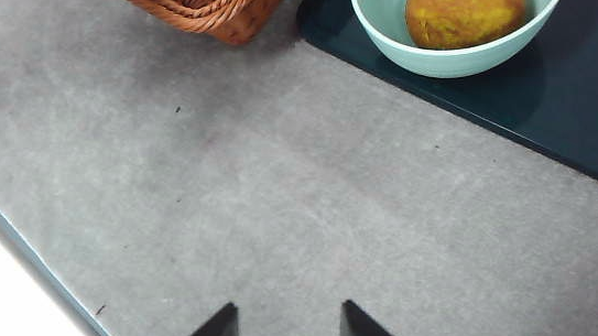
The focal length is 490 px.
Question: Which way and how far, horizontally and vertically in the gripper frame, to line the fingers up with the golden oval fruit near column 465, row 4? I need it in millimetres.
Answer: Right 101 mm, up 72 mm

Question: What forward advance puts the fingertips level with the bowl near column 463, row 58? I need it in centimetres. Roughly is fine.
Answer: 18 cm

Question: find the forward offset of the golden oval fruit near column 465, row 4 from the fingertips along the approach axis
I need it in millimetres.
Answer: 201 mm

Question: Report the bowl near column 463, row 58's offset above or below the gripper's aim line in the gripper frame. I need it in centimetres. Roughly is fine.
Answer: Up 5 cm

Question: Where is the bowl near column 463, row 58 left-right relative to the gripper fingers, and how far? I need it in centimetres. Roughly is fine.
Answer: Right 10 cm

